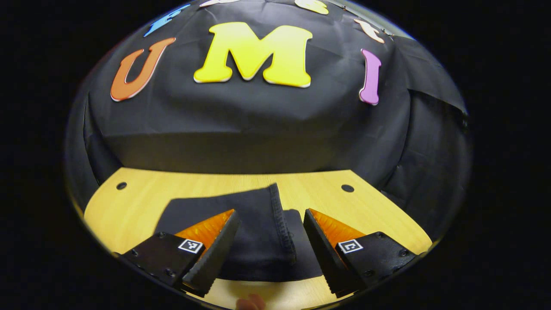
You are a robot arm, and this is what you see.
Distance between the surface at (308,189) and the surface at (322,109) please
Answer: 320 millimeters.
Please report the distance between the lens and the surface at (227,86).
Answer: 344 millimeters.
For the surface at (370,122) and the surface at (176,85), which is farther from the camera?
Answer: The surface at (370,122).
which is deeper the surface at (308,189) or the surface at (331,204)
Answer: The surface at (308,189).
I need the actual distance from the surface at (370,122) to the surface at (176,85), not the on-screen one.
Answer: 780 millimeters.
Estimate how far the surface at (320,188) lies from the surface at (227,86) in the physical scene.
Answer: 499 millimeters.
